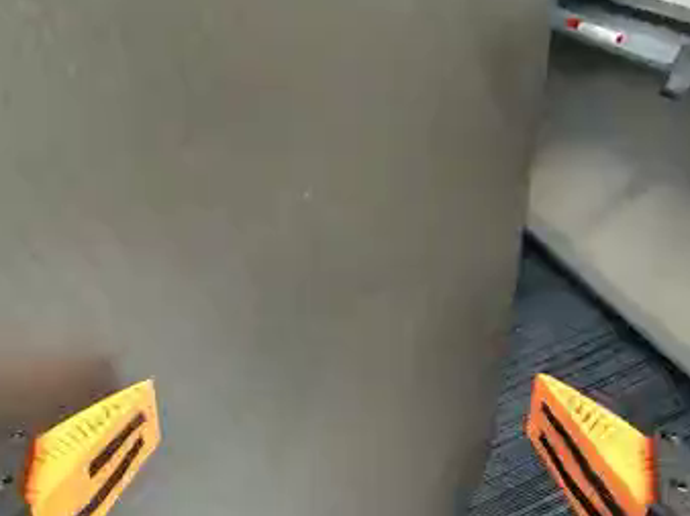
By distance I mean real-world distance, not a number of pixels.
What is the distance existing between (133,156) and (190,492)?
16.3 centimetres

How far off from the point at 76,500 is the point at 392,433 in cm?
35.1

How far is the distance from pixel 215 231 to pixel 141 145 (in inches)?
1.82

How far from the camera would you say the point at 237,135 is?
0.185 meters

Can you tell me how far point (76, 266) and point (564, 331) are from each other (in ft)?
4.198

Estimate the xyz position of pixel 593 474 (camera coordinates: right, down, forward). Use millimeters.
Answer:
(71, 62, 137)

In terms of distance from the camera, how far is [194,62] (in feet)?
0.527

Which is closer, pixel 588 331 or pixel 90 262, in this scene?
pixel 90 262

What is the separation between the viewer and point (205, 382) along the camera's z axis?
212 millimetres

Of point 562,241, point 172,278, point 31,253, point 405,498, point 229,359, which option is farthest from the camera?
point 562,241

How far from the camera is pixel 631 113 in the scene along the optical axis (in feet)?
3.588

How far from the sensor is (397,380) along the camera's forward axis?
1.348 ft

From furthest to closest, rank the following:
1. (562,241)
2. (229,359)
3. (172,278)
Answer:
(562,241) > (229,359) > (172,278)

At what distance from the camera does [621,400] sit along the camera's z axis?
1.075m

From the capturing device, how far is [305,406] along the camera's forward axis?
29.3 centimetres

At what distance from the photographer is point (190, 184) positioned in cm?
17.4

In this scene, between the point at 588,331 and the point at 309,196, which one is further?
the point at 588,331

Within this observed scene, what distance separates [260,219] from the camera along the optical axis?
0.209 meters

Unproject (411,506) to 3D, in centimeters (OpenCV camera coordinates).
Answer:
(8.1, 30.9, 58.8)

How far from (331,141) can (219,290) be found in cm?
9.0

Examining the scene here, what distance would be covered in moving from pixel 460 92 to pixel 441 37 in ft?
0.171

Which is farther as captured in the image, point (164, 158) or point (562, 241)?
point (562, 241)

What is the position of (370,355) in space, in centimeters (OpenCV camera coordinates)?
(1.8, 7.2, 35.0)
